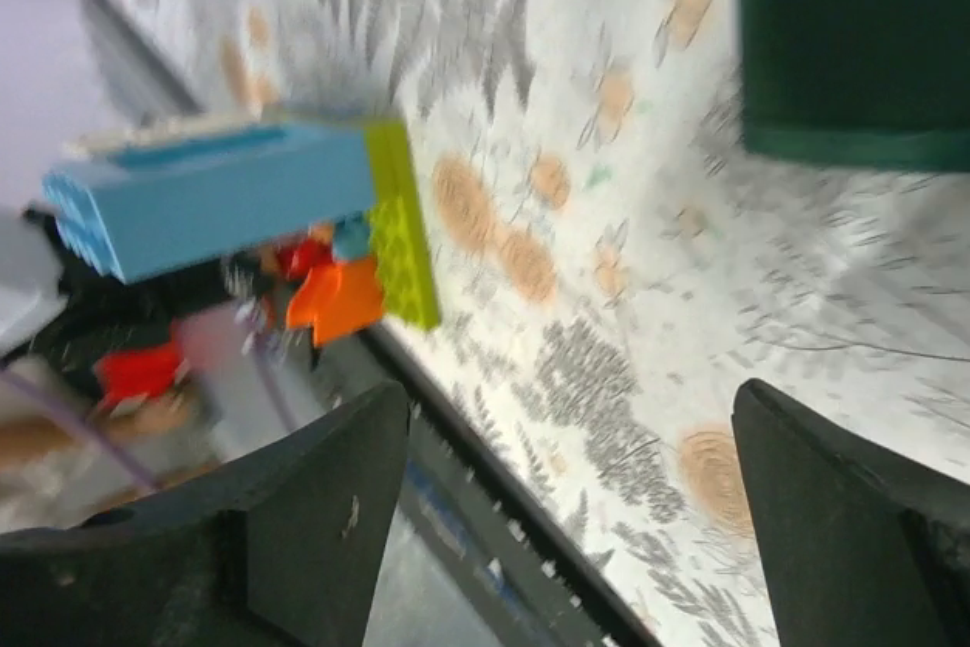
fingertips to the dark green satin-like cloth napkin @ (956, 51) (cm) = 9.9
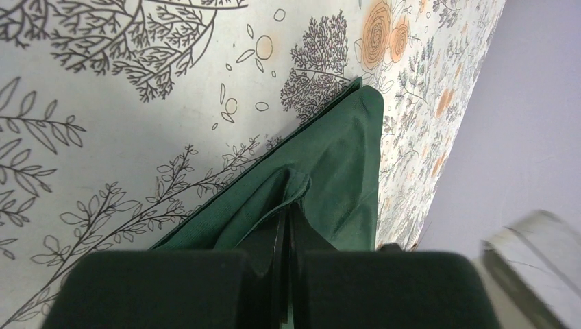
fingertips to the cloth @ (317, 171) (cm) = 2.9
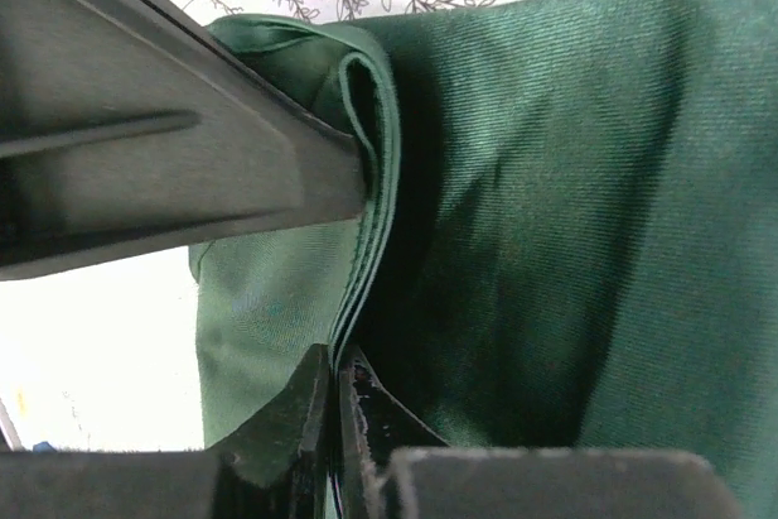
fingertips to the cloth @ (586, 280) (cm) = 6.9
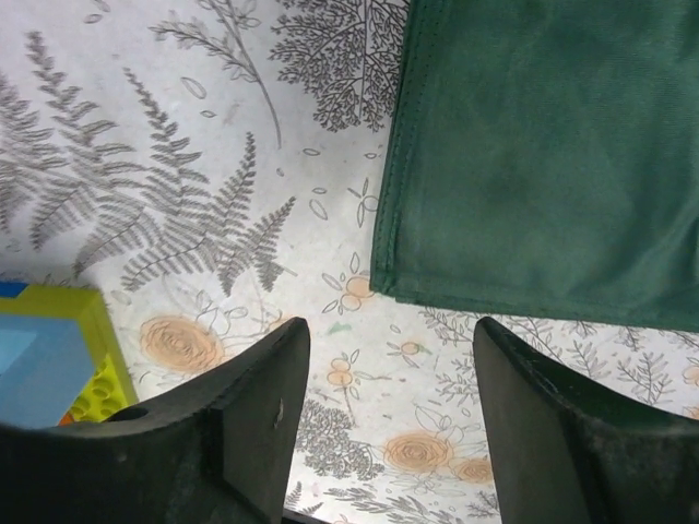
fingertips to the dark green satin-like cloth napkin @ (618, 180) (cm) = 9.7
